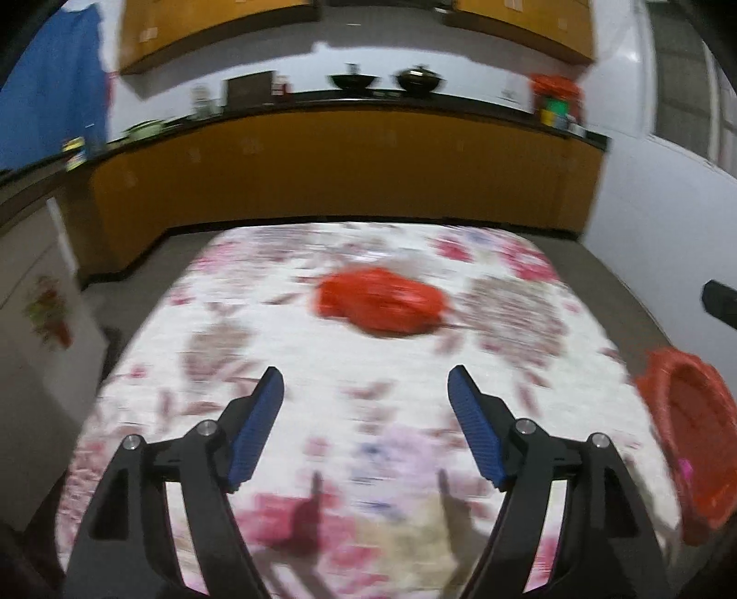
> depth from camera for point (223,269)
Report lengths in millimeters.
348mm, roughly.
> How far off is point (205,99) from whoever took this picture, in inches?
It's 54.7in away.
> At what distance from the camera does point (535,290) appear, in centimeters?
It's about 31.6cm away.
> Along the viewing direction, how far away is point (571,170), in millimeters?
Roughly 1345mm.
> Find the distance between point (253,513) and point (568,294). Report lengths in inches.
I get 16.2in.
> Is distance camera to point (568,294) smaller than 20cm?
No
